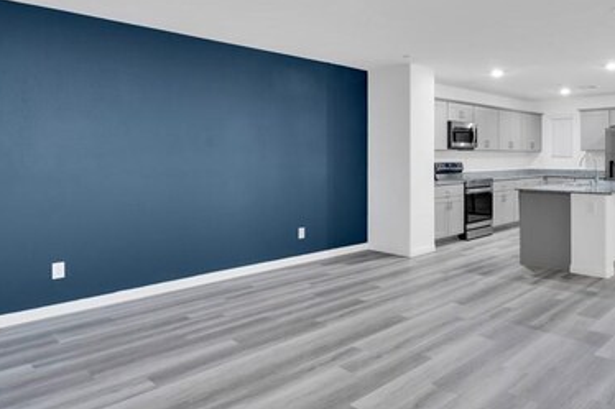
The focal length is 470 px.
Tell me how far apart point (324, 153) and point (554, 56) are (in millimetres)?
3090

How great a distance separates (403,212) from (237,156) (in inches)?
87.4

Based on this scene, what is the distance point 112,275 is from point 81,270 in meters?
0.26

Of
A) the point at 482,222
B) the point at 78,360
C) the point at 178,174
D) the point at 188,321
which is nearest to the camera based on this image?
the point at 78,360

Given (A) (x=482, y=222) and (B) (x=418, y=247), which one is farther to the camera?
(A) (x=482, y=222)

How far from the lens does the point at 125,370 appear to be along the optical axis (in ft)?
10.6

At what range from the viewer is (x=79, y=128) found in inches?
172

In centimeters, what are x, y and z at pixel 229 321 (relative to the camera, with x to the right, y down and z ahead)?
(-58, 91, 400)

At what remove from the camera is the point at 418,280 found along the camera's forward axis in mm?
4854

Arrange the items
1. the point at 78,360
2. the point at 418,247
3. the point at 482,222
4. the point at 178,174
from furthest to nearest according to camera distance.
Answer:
the point at 482,222 → the point at 418,247 → the point at 178,174 → the point at 78,360

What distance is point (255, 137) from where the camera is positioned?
17.8 feet

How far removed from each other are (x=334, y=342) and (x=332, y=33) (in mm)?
2846

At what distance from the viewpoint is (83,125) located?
14.4ft

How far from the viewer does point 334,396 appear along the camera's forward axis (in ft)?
8.80

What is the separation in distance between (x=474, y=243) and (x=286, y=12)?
4.45 metres

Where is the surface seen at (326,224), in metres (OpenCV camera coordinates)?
(0.28, 0.24, 6.12)

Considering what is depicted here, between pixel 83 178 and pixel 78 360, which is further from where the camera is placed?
pixel 83 178

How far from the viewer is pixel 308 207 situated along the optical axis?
19.4ft

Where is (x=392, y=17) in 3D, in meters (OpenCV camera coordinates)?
(0.74, -1.62, 3.84)

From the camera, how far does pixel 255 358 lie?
10.7 feet

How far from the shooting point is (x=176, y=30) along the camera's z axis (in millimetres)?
4708

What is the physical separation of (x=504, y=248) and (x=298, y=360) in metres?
4.10

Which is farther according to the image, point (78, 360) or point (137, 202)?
point (137, 202)
